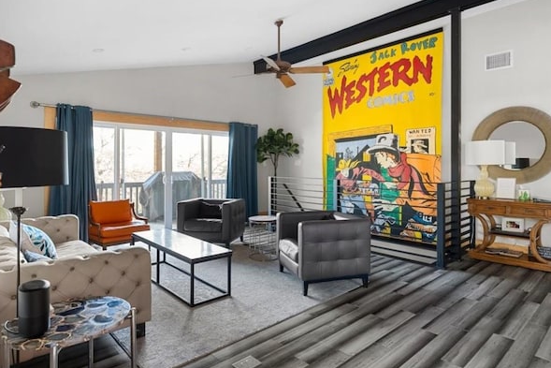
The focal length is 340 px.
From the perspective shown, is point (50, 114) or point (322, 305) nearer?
point (322, 305)

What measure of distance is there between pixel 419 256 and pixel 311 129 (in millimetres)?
3434

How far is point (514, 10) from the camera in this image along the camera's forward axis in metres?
4.45

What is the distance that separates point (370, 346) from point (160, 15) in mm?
3719

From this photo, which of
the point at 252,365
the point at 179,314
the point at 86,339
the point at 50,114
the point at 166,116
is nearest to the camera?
the point at 86,339

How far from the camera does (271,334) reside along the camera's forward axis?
2.55m

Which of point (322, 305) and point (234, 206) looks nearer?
point (322, 305)

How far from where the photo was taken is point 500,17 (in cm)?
457

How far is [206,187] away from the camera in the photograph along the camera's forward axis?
6.97m

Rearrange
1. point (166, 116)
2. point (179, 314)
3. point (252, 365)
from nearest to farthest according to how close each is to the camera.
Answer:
point (252, 365) → point (179, 314) → point (166, 116)

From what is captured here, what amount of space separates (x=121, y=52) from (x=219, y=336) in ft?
13.0

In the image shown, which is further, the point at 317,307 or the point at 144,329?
the point at 317,307

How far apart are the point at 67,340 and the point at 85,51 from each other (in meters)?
3.88

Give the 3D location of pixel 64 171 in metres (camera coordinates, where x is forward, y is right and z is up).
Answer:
(1.54, -0.96, 0.06)

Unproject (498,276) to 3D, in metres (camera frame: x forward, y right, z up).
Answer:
(3.85, 2.47, -1.03)

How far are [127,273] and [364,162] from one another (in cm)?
469

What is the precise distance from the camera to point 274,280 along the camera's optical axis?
3.74 meters

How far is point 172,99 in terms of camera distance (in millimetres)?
6251

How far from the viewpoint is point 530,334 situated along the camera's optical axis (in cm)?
256

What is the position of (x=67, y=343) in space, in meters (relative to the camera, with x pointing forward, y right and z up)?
(1.41, -0.86, -0.66)

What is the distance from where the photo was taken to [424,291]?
3.42 m

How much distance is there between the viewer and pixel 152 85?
19.6ft

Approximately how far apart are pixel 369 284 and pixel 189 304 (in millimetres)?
1836
